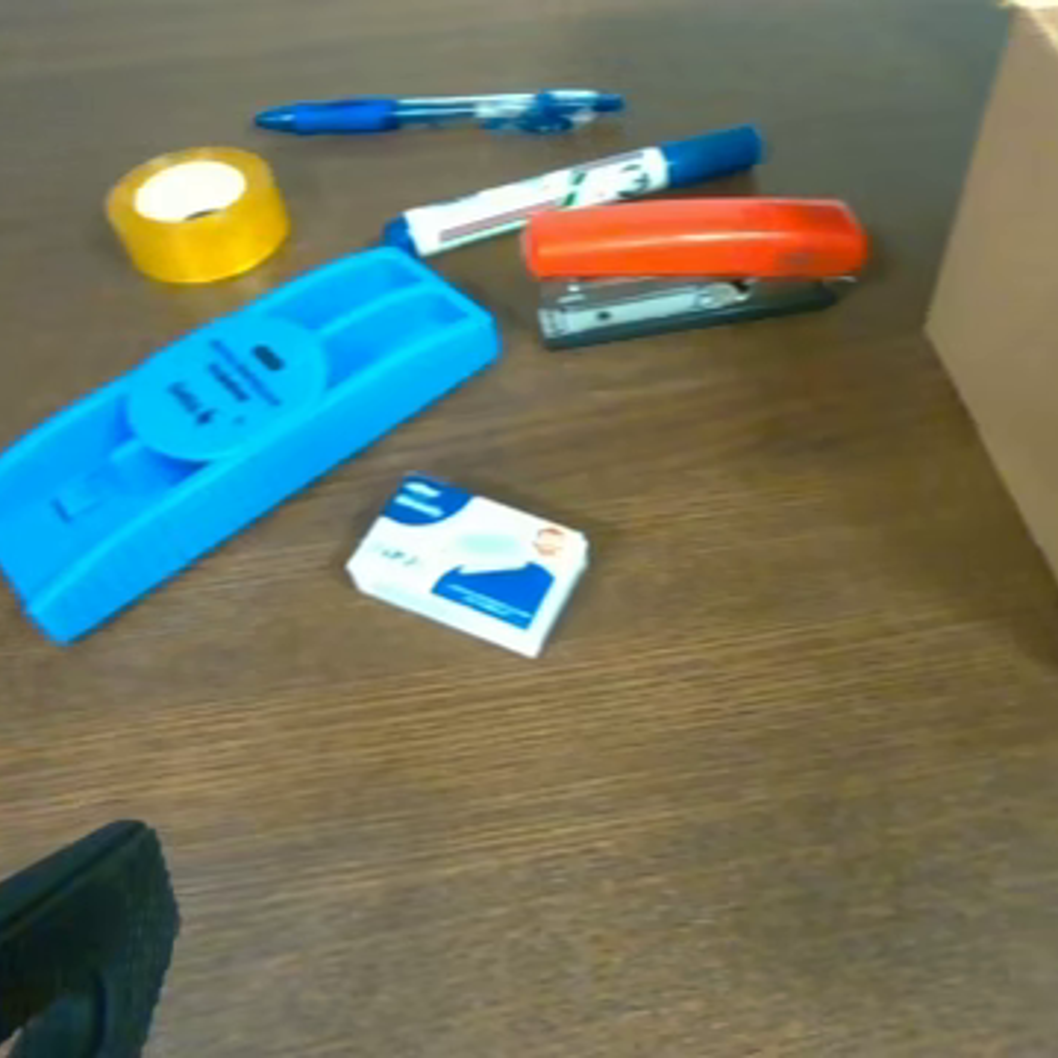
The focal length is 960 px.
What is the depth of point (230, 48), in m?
0.42
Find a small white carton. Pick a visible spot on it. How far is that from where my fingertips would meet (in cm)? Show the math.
Where the fingertips would meet: pixel (636, 869), depth ~ 9.5 cm
Small white carton: pixel (465, 565), depth ~ 23.2 cm
Forward = object depth - fingertip depth = 23.2 - 9.5 = 13.7 cm
Right of the fingertips ~ -4.3 cm
Down from the fingertips ~ -2.5 cm
Straight-line distance = sqrt(forward**2 + right**2 + down**2) = sqrt(13.7**2 + (-4.3)**2 + (-2.5)**2) = 14.6 cm
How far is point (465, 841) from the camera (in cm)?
20.8
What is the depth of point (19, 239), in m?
0.34
